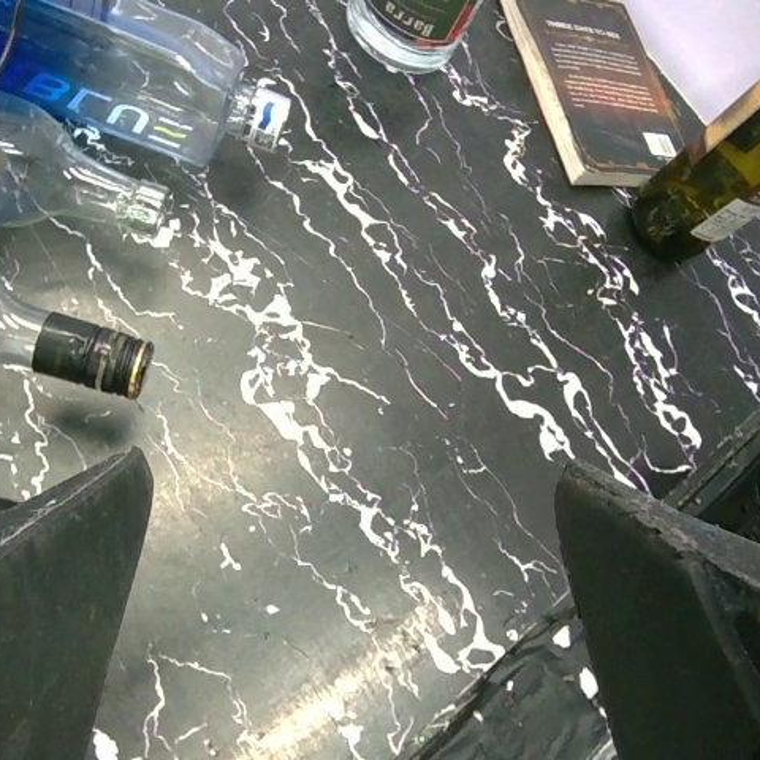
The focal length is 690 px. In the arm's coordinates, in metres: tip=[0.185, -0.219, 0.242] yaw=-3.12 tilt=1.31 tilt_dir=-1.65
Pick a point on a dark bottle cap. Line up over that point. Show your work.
Dark bottle cap: pixel (87, 355)
Where the gripper would land: (195, 593)
Offset right in the picture ≈ -0.065 m
Offset up in the picture ≈ 0.092 m
Picture right, in the arm's axes = (cos(yaw), sin(yaw)) = (cos(-3.12), sin(-3.12)) = (-1.000, -0.022)
Picture up, in the arm's axes = (-sin(yaw), cos(yaw)) = (0.022, -1.000)
Move = offset right × picture right + offset up × picture up = -0.065 × (-1.000, -0.022) + 0.092 × (0.022, -1.000) = (0.067, -0.091) m
New position = tip + move = (0.185, -0.219) + (0.067, -0.091) = (0.252, -0.310) m
Length of the move = √(0.067² + (-0.091)²) = 0.113 m
Lined up to begin with (within 0.02 m)? 0.113 ≥ 0.02, so no
